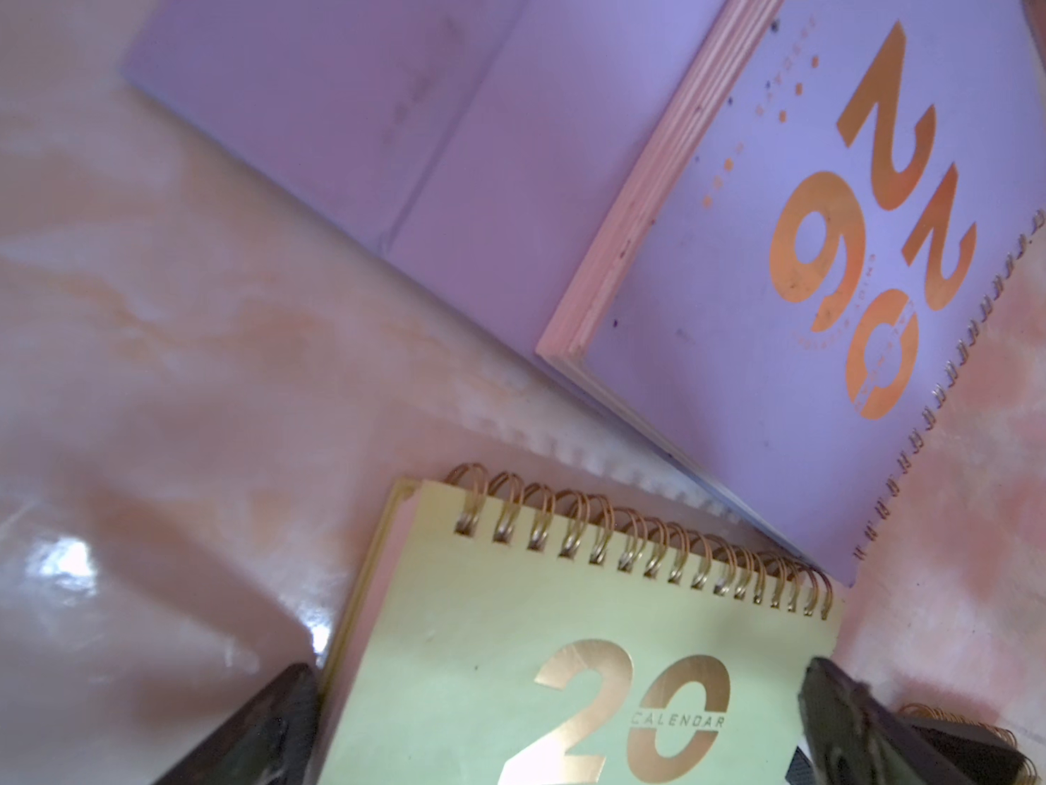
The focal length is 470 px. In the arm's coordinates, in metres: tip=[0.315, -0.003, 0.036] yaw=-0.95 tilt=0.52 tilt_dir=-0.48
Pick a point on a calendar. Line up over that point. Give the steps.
Calendar: at (542, 697)
Going straight down, the gripper lands at: (530, 649)
Offset right in the picture ≈ 0.003 m
Offset up in the picture ≈ -0.012 m
Picture right, in the arm's axes = (cos(yaw), sin(yaw)) = (cos(-0.95), sin(-0.95)) = (0.582, -0.813)
Picture up, in the arm's axes = (-sin(yaw), cos(yaw)) = (0.813, 0.582)
Move = offset right × picture right + offset up × picture up = 0.003 × (0.582, -0.813) + (-0.012) × (0.813, 0.582) = (-0.008, -0.009) m
Target = tip + move = (0.315, -0.003) + (-0.008, -0.009) = (0.307, -0.012) m
Length of the move = √((-0.008)² + (-0.009)²) = 0.012 m
Lined up before moving (within 0.02 m)? 0.012 < 0.02, so yes
